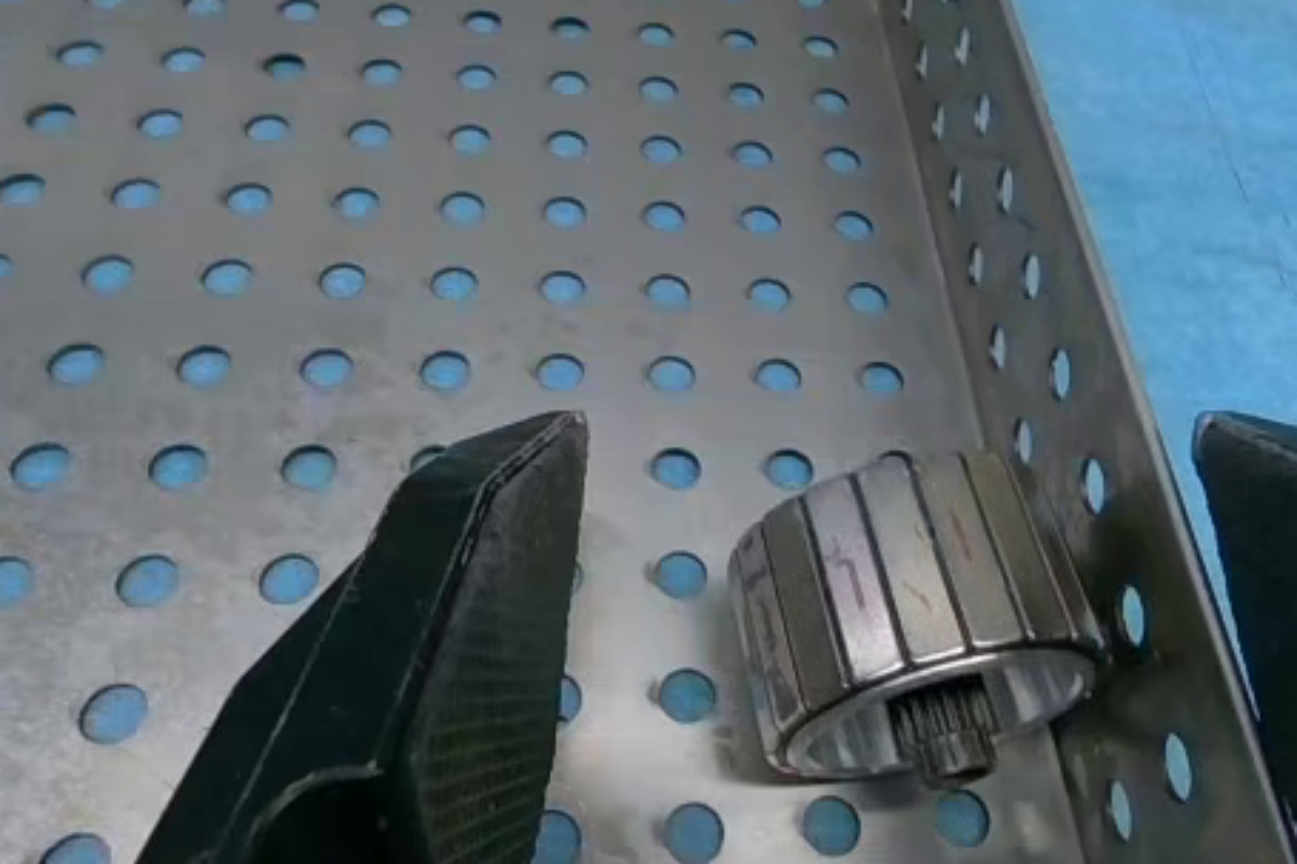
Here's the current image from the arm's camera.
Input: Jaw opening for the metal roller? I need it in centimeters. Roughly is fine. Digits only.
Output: 3
